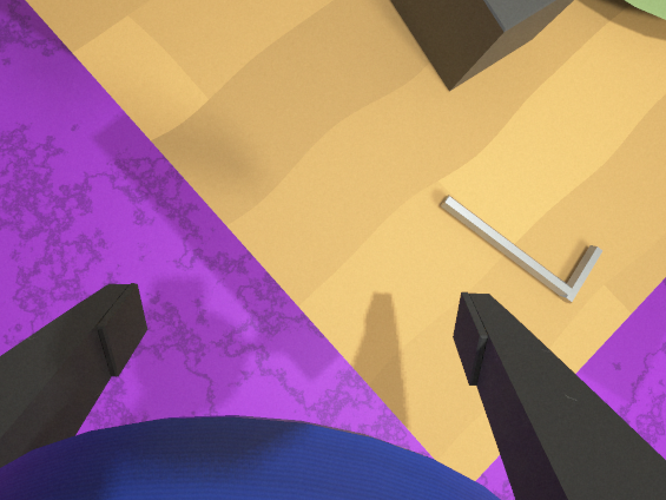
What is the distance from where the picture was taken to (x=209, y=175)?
0.646 feet

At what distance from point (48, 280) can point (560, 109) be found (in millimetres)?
795

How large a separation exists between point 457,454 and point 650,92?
0.209 metres

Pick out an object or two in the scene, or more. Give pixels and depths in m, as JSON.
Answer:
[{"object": "hex key", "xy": [522, 257], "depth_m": 0.207}]

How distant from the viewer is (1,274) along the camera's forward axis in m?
0.736

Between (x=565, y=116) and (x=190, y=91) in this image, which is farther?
(x=565, y=116)

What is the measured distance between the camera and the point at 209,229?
0.785 meters

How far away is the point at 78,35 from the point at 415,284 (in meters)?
0.185

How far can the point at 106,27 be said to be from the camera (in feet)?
0.643

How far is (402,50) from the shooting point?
213mm

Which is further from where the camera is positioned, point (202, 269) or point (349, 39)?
point (202, 269)

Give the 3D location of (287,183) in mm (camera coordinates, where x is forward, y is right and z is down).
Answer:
(201, -21, -30)

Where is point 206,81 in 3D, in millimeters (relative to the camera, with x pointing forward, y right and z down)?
(200, -56, -75)

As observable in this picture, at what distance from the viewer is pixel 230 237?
788mm

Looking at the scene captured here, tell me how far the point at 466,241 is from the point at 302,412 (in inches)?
25.70

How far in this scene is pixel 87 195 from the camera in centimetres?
76.2

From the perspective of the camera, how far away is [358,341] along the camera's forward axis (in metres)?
0.200

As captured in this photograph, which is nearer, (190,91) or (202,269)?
(190,91)
